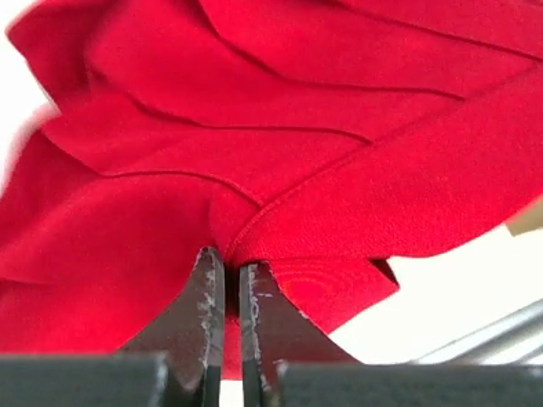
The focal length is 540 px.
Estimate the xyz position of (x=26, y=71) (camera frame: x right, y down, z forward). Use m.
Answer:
(-0.162, -0.087, 0.340)

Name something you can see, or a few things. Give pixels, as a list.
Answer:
- cloth (319,113)

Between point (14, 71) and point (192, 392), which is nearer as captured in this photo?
point (192, 392)

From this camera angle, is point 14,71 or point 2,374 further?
point 14,71

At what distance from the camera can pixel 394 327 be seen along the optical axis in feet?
1.506

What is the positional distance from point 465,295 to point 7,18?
0.430m

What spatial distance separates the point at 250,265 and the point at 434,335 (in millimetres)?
397

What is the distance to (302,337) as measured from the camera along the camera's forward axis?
0.271ft

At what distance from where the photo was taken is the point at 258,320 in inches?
3.52

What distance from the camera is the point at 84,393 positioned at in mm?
32

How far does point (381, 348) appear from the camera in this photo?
453mm

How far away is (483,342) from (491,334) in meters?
0.013

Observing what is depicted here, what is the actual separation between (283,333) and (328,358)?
5.1cm

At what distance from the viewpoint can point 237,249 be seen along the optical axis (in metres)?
0.140

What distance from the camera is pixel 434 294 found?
477mm

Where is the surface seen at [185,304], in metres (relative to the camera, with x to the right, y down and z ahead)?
(-0.016, 0.018, 0.096)

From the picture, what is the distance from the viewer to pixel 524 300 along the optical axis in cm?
51.9
